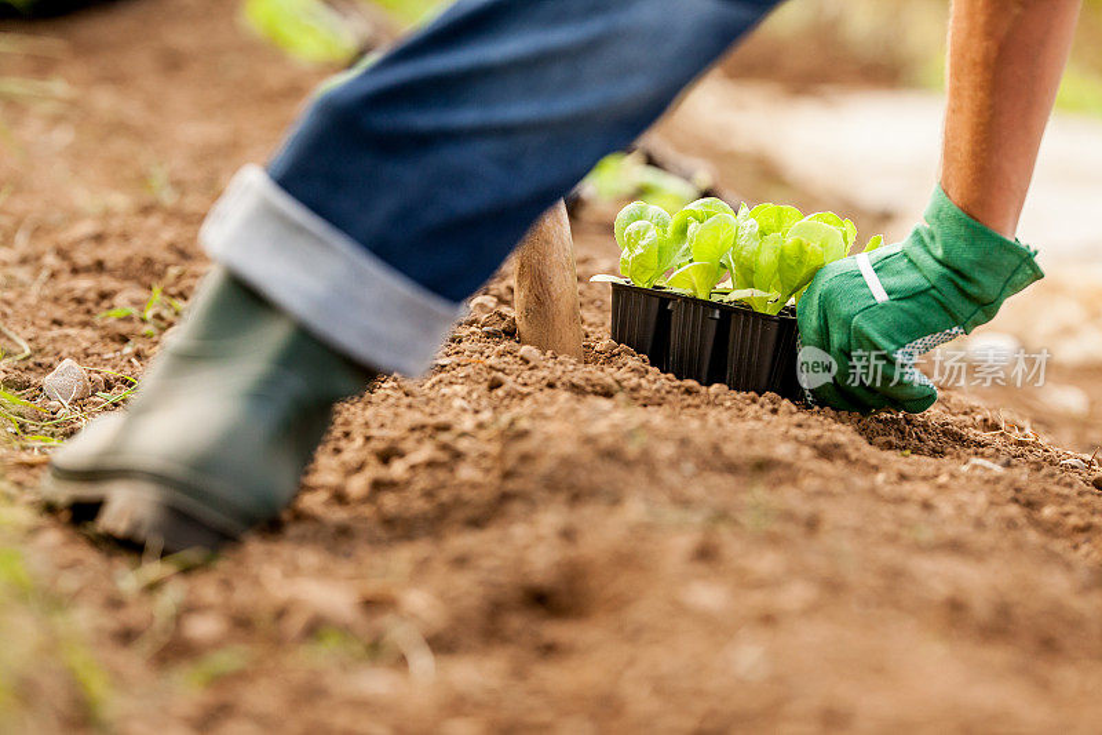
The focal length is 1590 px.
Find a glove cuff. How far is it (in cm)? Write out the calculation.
Pixel: (975, 253)
Edge pixels: (926, 214), (1024, 287)
Apparent size = sqrt((1024 - 926)^2 + (287 - 214)^2) = 122 px
True size: about 10.4 cm
Depth = focal length * true size / apparent size = 1590 * 10.4 / 122 = 135.5 cm
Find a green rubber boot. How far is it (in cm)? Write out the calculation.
Pixel: (208, 428)
Edge pixels: (95, 524), (316, 339)
Apparent size = sqrt((316 - 95)^2 + (524 - 339)^2) = 288 px
True size: about 20.2 cm
Depth = focal length * true size / apparent size = 1590 * 20.2 / 288 = 111.5 cm
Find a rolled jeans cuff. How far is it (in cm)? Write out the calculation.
Pixel: (324, 276)
Edge pixels: (216, 204), (434, 353)
Apparent size = sqrt((434 - 216)^2 + (353 - 204)^2) = 264 px
True size: about 18.6 cm
Depth = focal length * true size / apparent size = 1590 * 18.6 / 264 = 112.0 cm
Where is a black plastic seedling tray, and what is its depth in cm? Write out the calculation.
Pixel: (708, 339)
Edge pixels: (612, 310), (795, 366)
Apparent size = sqrt((795 - 612)^2 + (366 - 310)^2) = 191 px
True size: about 17.2 cm
Depth = focal length * true size / apparent size = 1590 * 17.2 / 191 = 143.2 cm
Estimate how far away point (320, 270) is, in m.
1.122
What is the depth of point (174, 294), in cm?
178.0
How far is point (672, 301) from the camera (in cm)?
143.4
